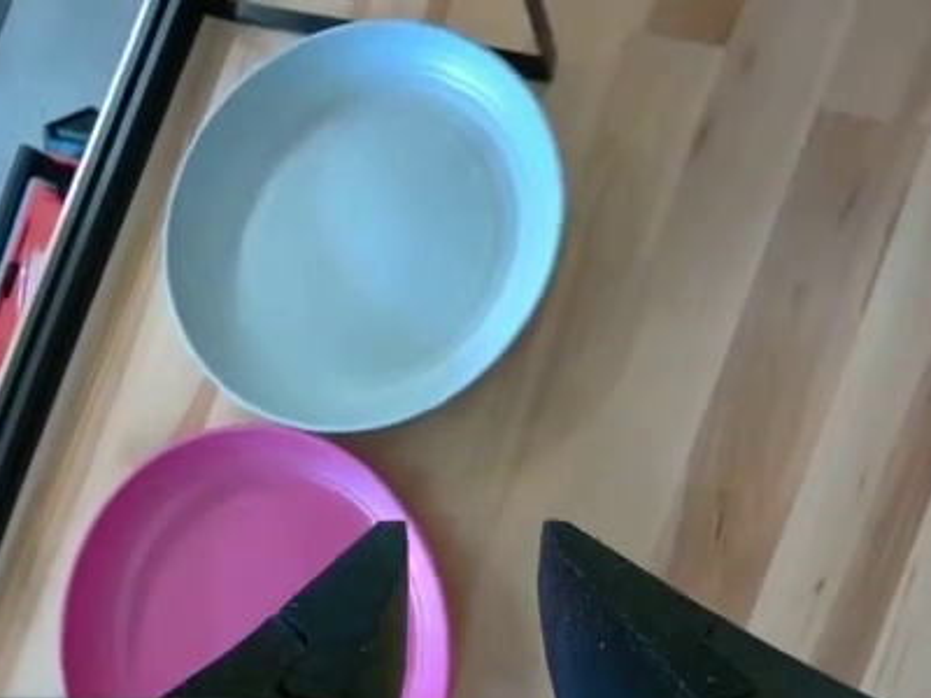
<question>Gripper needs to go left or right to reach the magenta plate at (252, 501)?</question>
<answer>Left</answer>
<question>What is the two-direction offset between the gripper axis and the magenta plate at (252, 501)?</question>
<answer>Left 3.5 inches, then down 4.1 inches</answer>
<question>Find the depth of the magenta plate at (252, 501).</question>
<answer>14.4 inches</answer>
